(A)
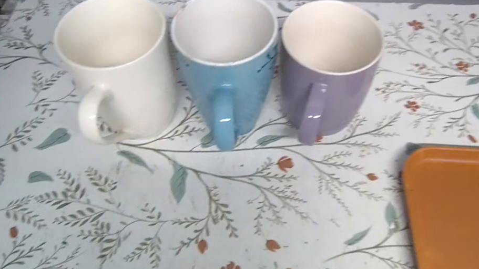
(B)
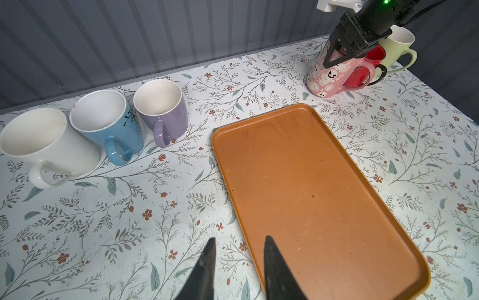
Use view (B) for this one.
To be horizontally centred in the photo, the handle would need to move right.
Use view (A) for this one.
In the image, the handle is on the right.
